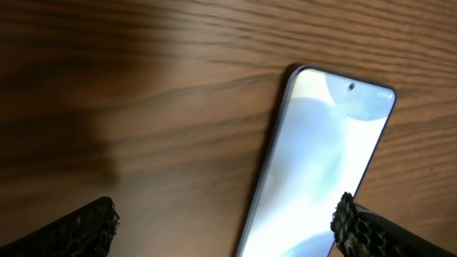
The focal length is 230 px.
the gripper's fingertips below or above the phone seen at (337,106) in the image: Below
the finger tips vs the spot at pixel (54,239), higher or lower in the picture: Higher
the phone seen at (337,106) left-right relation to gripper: Right
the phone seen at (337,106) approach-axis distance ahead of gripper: 47 millimetres
